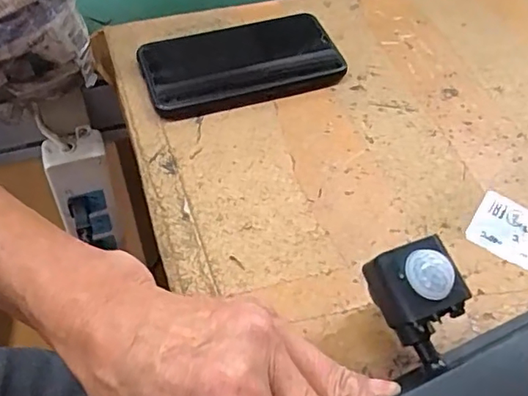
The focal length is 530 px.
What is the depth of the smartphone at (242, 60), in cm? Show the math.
Opposite edges: (145, 84), (337, 47)
Real size across the view ≈ 15.7 cm
Apparent size = √((337 - 145)² + (84 - 47)²) = 196 px
Distance = focal length · real size / apparent size = 530 · 15.7 / 196 = 42.5 cm
